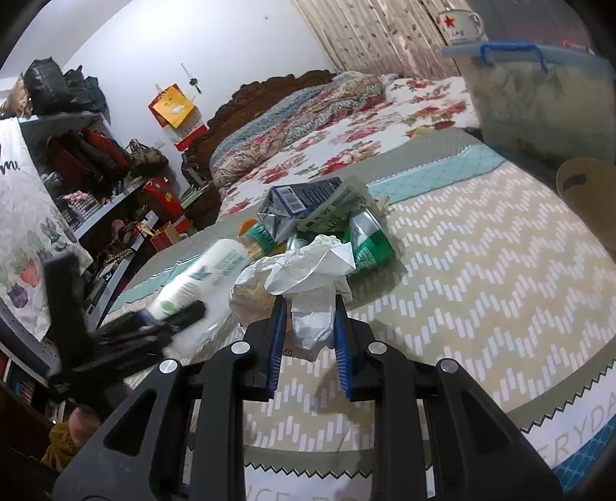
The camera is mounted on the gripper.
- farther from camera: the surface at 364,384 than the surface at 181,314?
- No.
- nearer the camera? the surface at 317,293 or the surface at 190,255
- The surface at 317,293.
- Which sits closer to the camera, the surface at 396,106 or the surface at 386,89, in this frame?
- The surface at 396,106.
